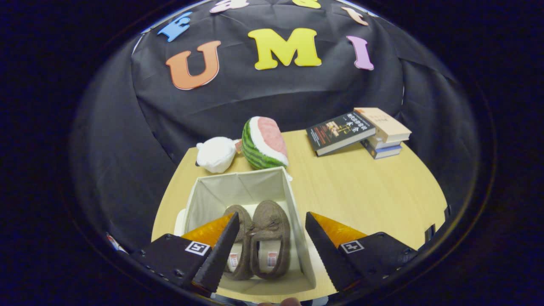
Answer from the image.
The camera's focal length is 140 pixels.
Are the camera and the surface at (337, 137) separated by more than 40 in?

No

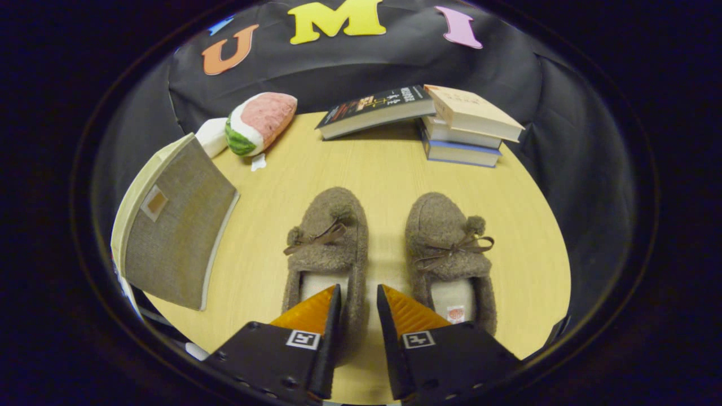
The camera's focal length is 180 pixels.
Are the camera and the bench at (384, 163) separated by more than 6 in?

Yes

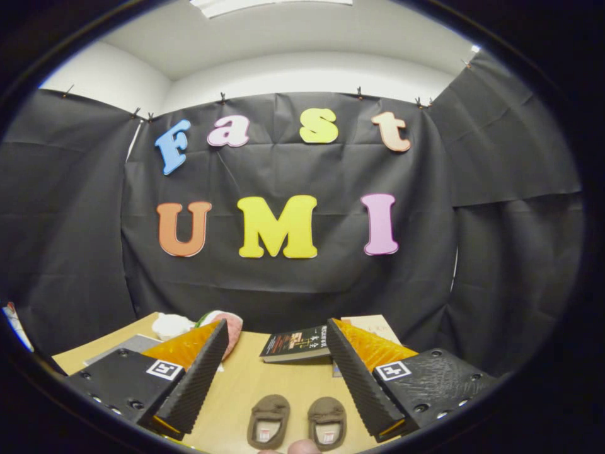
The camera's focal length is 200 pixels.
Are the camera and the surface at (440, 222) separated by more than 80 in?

No

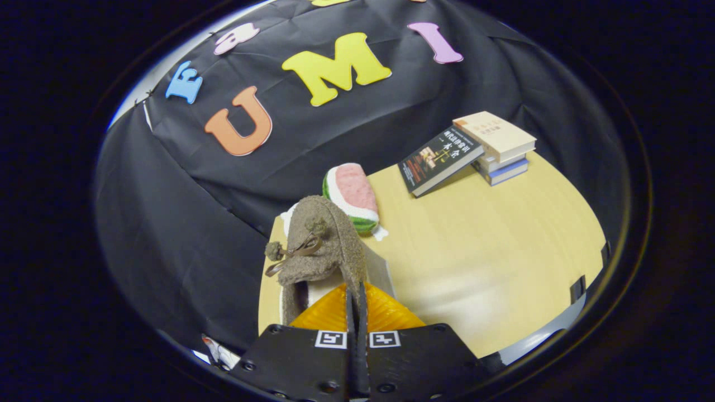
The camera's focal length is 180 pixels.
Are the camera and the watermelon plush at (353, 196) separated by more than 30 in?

No

